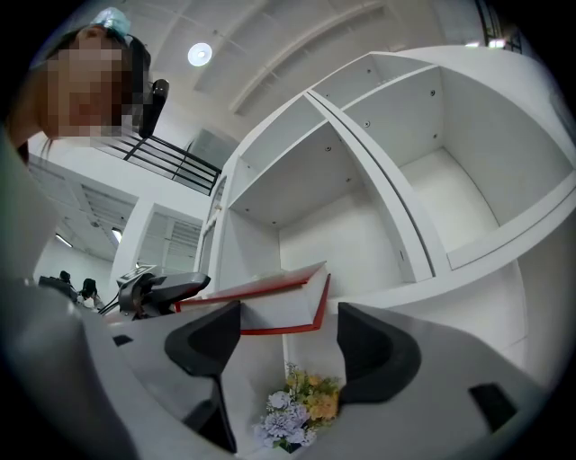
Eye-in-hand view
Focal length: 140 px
- From where the camera sits, does the surface at [381, 245] lie nearer than the surface at [238, 185]?
- yep
- Which of the two, the surface at [372, 296] or the surface at [314, 251], is further from the camera? Tell me briefly.
- The surface at [314, 251] is farther.
- Now determine: the surface at [232, 318] or the surface at [171, 201], which is farther from the camera? Tell me briefly.
- Looks like the surface at [171, 201].
- the depth at the surface at [400, 209]? Tell me briefly.
- That's 0.107 metres.
